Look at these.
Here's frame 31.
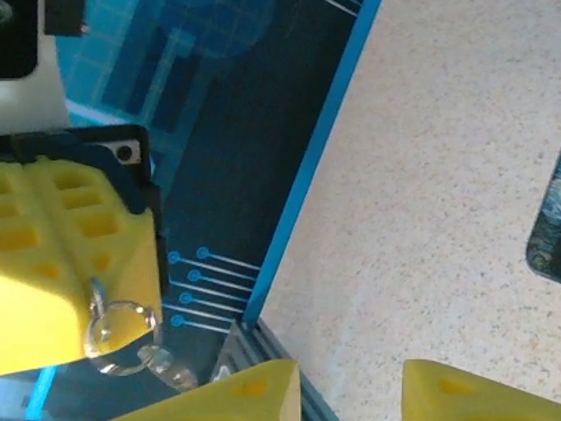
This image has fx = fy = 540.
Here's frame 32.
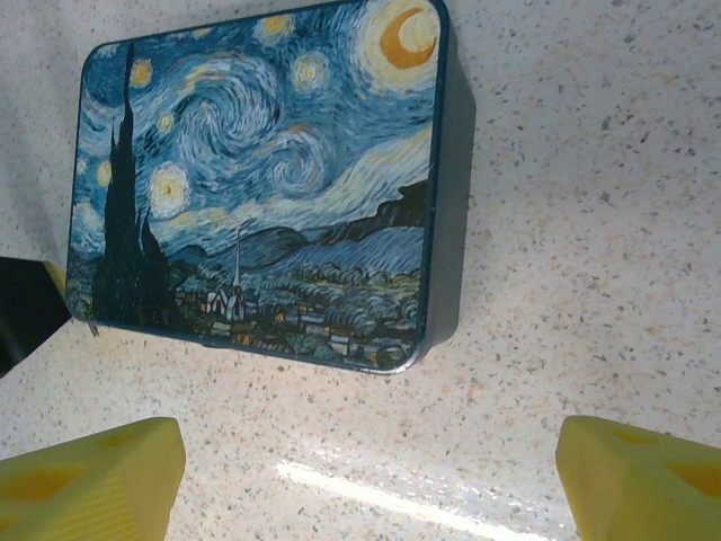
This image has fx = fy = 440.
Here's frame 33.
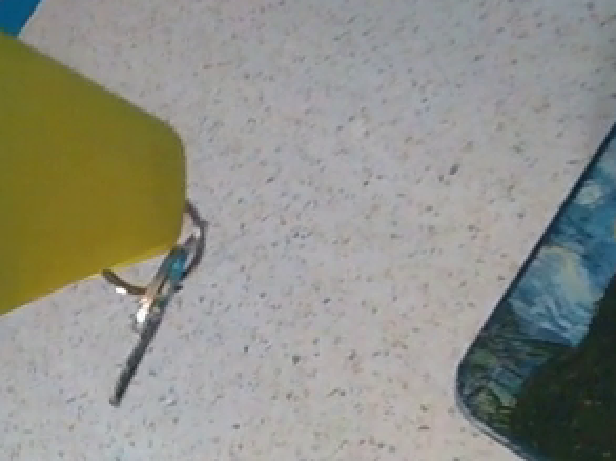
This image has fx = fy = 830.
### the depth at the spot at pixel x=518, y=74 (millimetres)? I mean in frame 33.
approx. 365 millimetres

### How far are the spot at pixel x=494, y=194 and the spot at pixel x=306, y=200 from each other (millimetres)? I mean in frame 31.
approx. 365 millimetres

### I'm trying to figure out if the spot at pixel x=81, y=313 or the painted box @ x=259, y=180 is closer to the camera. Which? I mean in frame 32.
the painted box @ x=259, y=180

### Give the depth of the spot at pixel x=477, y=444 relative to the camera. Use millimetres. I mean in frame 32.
approx. 204 millimetres

